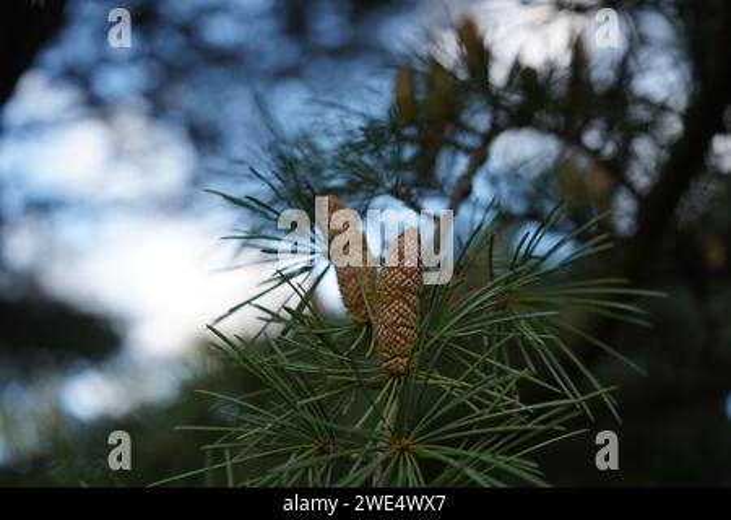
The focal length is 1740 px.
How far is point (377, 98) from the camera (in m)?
0.78
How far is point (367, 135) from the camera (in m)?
0.74
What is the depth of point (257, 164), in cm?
76.7
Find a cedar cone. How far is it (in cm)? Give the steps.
Pixel: (398, 303)
Edges: (392, 374), (408, 228)
Size in pixels = √((408 - 392)² + (374 - 228)²) = 147 px
Actual size ≈ 4.8 cm
Depth = focal length × actual size / size in pixels = 1740 × 4.8 / 147 = 56.8 cm
